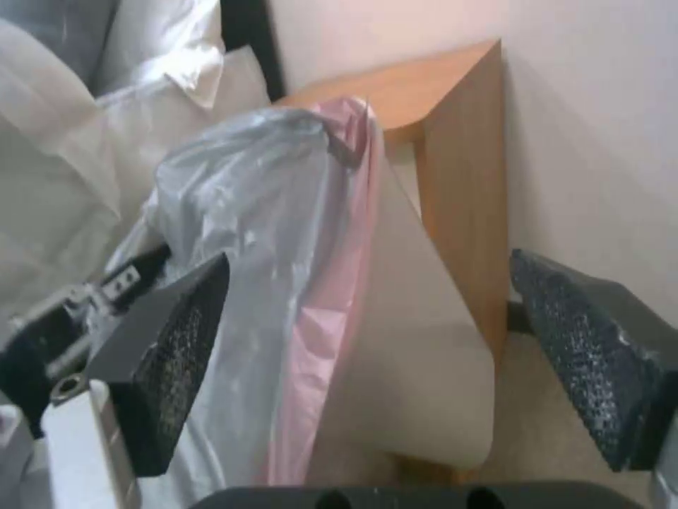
Q: does the camera sit more than 0.3 m from pixel <567, 42>
Answer yes or no.
A: yes
Q: does the camera sit more than 0.75 m from pixel <621, 37>
Answer yes or no.
A: no
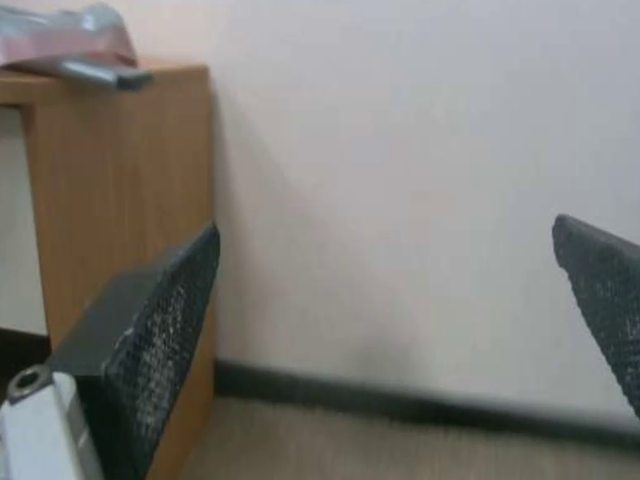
Q: does the camera sit more than 0.23 m from pixel <181, 223>
Answer yes or no.
A: yes
Q: does the camera sit more than 0.2 m from pixel <123, 463>
Answer yes or no.
A: no
